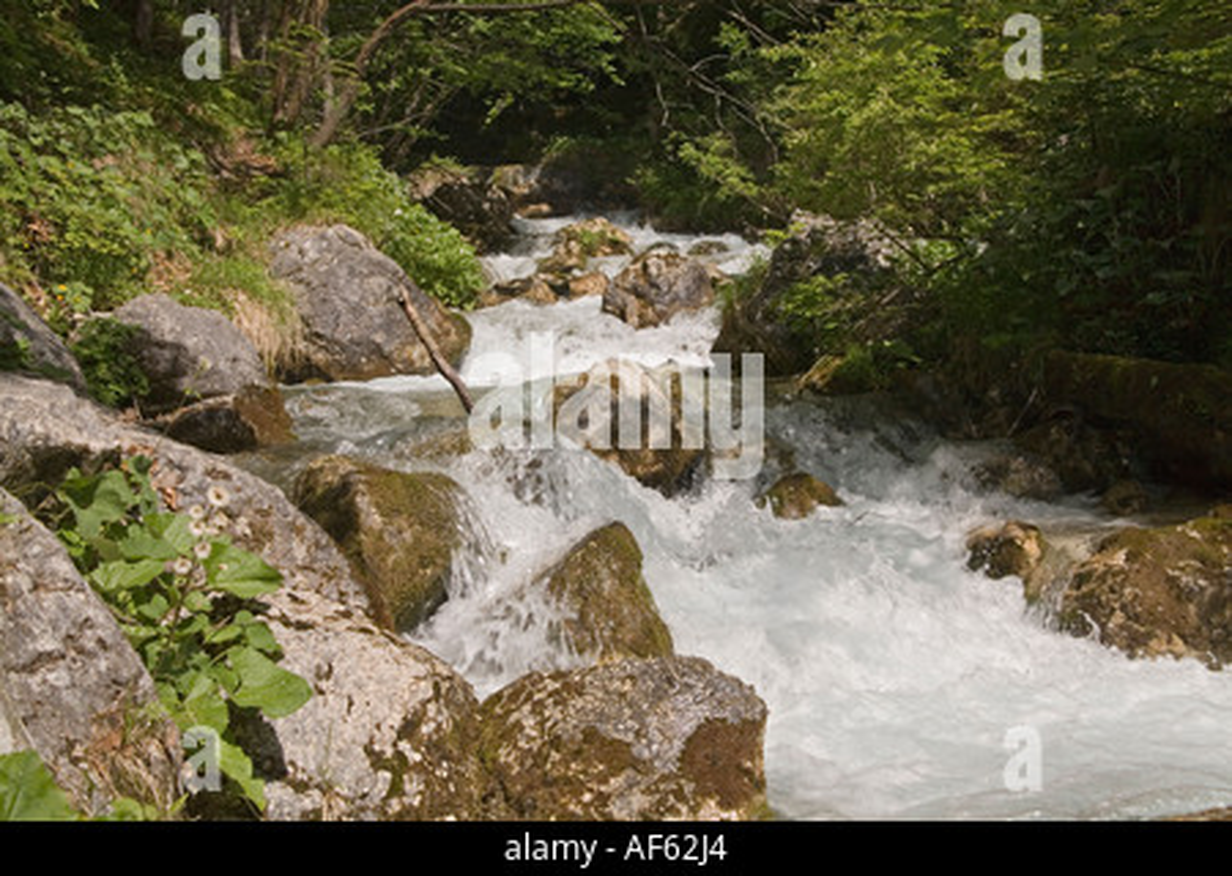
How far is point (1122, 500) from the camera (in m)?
6.213
